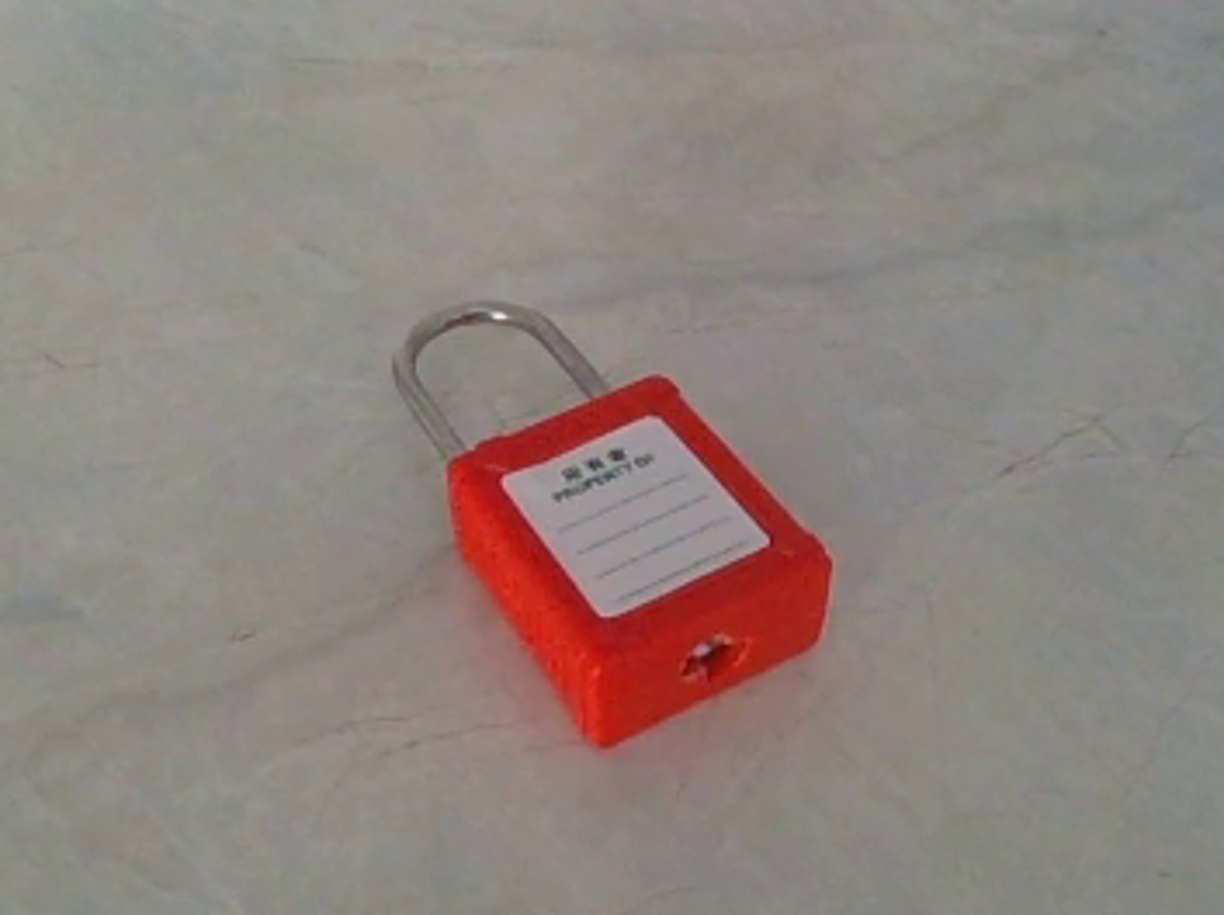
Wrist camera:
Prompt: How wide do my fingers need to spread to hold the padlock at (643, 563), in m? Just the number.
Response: 0.040

